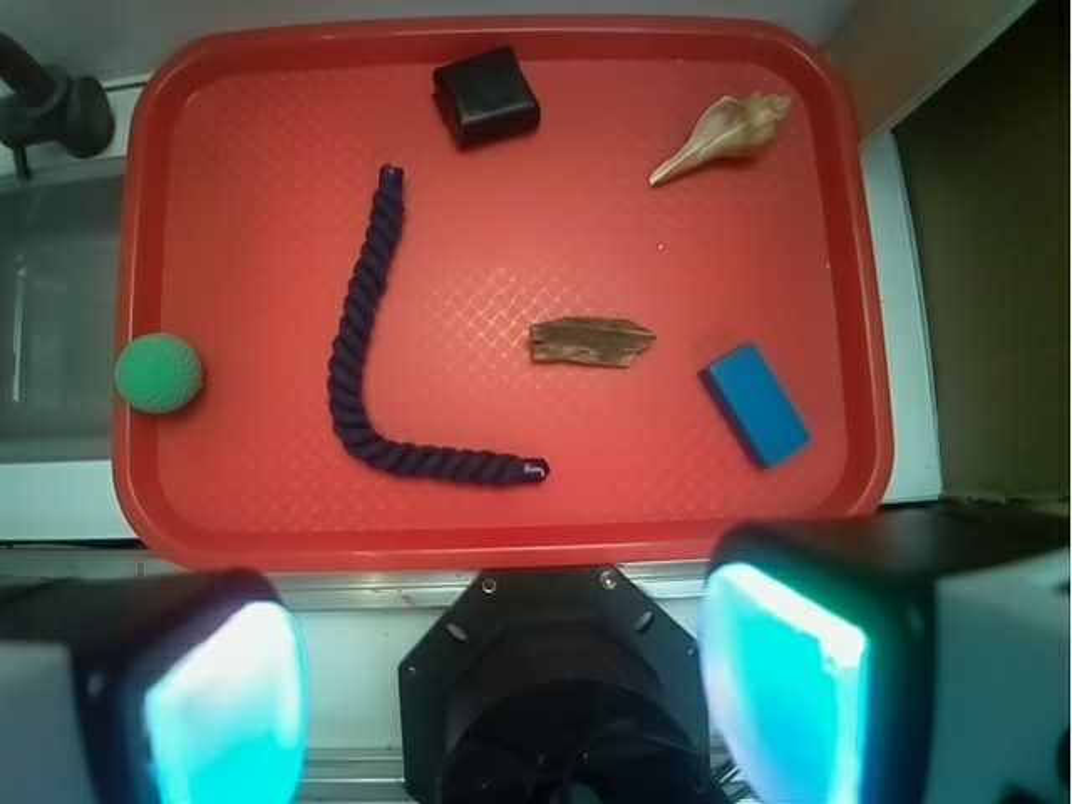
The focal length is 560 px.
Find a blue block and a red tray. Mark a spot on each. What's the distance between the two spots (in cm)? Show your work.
Blue block: pixel (754, 404), depth ≈ 27.1 cm
Red tray: pixel (505, 540), depth ≈ 26.7 cm
Gap in the image plane ≈ 14.0 cm
Depth gap = 27.1 - 26.7 = 0.4 cm
Straight-line distance = √(gap in the image plane² + depth gap²) = √(14.0² + 0.4²) = 14.0 cm
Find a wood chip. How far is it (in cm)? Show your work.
Location: (590, 344)
Edges: (529, 337), (651, 345)
Size in pixels = √((651 - 529)² + (345 - 337)²) = 122 px
Physical size ≈ 6.1 cm
Depth = focal length × physical size / size in pixels = 560 × 6.1 / 122 = 28.0 cm
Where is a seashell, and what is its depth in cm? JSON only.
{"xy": [721, 138], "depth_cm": 28.1}
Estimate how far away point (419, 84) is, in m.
0.292
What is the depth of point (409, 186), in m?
0.287
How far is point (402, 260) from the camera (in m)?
0.284
